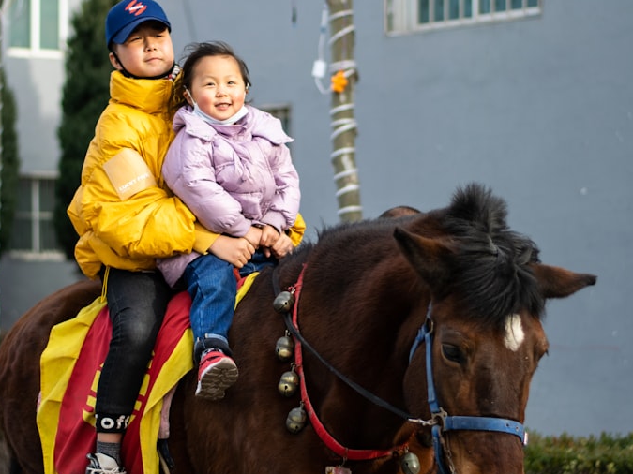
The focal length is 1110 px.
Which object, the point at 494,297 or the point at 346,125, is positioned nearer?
the point at 494,297

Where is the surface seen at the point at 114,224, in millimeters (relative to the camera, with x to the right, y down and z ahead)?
(-730, -46, 3989)

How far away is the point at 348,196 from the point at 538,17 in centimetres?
477

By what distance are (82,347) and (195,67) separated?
120 cm

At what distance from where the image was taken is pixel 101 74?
65.8 feet

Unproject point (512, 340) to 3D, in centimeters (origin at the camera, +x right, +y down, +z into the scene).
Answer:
(52, 28, 295)

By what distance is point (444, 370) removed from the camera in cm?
301

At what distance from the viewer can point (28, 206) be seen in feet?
71.5

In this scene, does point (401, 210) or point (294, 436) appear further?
point (401, 210)

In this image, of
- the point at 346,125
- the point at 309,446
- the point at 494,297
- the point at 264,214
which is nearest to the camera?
the point at 494,297

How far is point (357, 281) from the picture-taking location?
358 cm

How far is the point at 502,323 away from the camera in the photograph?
2.96m

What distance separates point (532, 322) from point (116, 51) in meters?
2.18

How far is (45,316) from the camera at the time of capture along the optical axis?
16.1 feet

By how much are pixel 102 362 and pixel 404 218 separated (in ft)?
4.39

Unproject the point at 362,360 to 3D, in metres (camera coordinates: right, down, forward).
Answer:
(0.14, 0.39, 3.48)

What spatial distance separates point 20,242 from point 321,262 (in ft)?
61.8

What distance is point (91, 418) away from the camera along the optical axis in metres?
4.16

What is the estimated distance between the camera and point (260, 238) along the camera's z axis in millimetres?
4137

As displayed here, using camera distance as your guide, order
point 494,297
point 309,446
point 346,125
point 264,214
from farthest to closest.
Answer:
point 346,125 > point 264,214 > point 309,446 > point 494,297

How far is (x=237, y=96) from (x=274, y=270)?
0.67 m

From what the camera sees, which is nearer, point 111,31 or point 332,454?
point 332,454

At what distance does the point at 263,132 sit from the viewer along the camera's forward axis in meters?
4.21
